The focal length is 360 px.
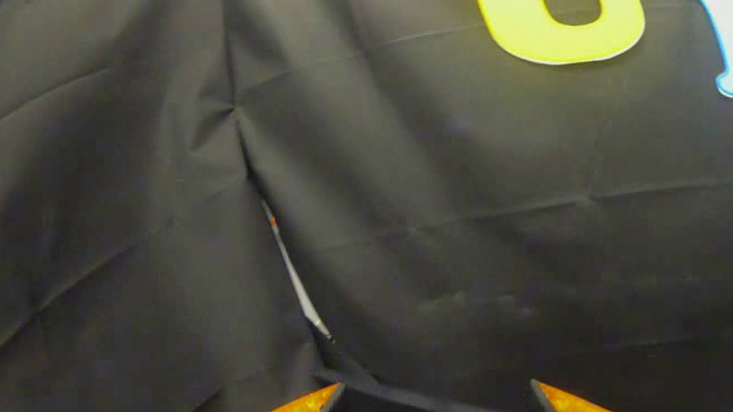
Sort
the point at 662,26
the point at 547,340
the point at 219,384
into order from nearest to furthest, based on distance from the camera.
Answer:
the point at 662,26, the point at 219,384, the point at 547,340

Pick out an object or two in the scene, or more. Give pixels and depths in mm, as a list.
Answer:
- black cloth wall (501, 225): 635 mm

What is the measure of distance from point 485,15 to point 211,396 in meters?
0.938

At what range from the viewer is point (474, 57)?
0.571 m

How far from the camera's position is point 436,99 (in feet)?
2.005

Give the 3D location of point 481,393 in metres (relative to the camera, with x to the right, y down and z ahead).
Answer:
(0.258, 0.515, 0.732)

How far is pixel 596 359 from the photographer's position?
613 mm

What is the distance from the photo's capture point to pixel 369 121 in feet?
2.125

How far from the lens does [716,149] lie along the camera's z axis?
1.342 feet

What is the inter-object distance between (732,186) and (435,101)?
584mm

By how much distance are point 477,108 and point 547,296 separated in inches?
17.21

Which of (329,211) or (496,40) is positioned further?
(329,211)

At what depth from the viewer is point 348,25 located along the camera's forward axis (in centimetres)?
60.9

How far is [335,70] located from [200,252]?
438 mm

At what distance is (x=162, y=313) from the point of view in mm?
544

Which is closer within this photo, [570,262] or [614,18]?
[614,18]

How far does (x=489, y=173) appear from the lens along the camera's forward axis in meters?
0.616

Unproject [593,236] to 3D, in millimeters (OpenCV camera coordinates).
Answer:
(410, 55, 569)
